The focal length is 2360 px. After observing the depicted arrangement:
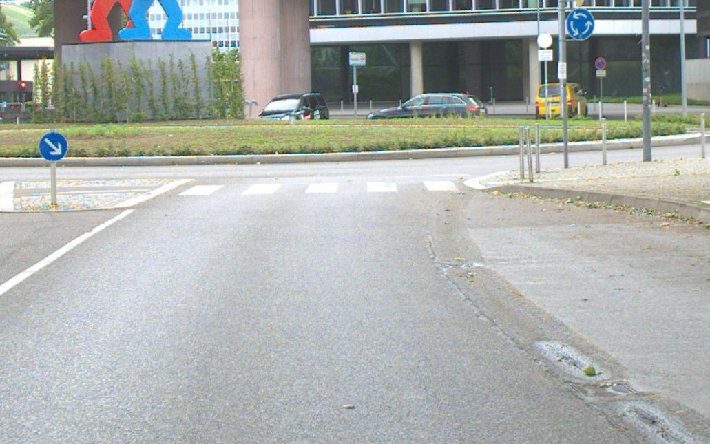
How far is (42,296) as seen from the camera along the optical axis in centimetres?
1852

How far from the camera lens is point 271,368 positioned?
13748mm

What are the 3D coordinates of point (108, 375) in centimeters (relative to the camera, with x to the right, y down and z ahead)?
(-139, 86, 1330)

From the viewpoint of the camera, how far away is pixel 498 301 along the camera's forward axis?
730 inches

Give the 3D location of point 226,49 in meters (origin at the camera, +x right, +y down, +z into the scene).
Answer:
(-3.80, -5.07, 69.66)

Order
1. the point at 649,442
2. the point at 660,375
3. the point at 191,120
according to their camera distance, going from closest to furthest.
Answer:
1. the point at 649,442
2. the point at 660,375
3. the point at 191,120

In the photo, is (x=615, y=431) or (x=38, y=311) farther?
(x=38, y=311)

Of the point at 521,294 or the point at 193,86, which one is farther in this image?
the point at 193,86

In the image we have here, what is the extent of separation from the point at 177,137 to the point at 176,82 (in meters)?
11.2

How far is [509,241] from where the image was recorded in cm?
2529

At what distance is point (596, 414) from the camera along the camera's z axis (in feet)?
38.9

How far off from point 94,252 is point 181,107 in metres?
44.2

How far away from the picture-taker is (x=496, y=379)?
1332 centimetres

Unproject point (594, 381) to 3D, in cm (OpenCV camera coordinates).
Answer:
(133, 88, 1321)

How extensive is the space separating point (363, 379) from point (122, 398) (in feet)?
5.08

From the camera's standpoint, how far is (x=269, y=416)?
11.5 m

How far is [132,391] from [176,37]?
185ft

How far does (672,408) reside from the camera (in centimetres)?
1220

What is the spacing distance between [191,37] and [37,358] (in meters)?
54.9

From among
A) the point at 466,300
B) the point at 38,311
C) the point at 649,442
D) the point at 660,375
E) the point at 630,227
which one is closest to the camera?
the point at 649,442

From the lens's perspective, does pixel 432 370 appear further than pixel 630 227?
No

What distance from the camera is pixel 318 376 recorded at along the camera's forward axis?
13314 millimetres

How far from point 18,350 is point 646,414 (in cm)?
450
